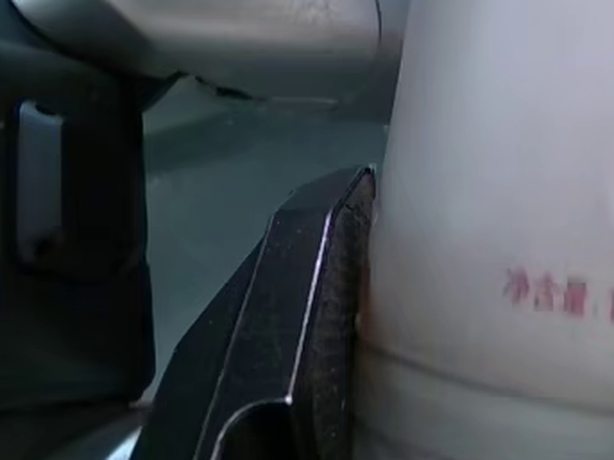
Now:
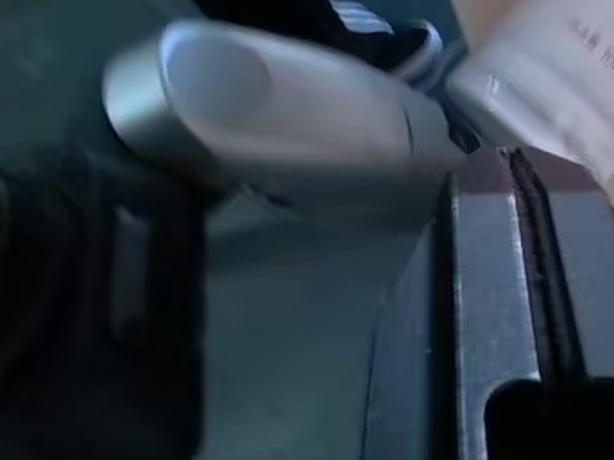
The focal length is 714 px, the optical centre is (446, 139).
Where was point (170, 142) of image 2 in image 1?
[87, 19]
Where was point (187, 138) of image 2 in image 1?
[107, 14]
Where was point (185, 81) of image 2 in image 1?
out of view
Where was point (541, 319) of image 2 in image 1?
on the gripper
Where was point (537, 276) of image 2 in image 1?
on the gripper
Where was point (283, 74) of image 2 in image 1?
out of view
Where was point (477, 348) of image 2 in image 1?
on the gripper
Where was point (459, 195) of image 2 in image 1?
on the gripper
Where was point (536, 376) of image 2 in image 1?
on the gripper
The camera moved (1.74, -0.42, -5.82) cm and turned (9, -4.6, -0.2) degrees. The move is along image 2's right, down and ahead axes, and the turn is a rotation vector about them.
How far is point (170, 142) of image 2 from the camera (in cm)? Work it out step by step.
Same point in image 1: (87, 19)
Lens distortion: small
With the camera's turn undone = (87, 19) rotated by (-9, 4.6, 0.2) degrees = (161, 133)
Parallax in x = 161 - 170 = -9 px, too small to triangulate
Depth by eye: about 35.4 cm
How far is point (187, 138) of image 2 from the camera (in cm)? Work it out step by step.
Same point in image 1: (107, 14)
Lens distortion: small
With the camera's turn undone = (107, 14) rotated by (-9, 4.6, 0.2) degrees = (179, 129)
Parallax in y = 129 - 138 = -9 px, too small to triangulate
Depth by eye: about 35.6 cm
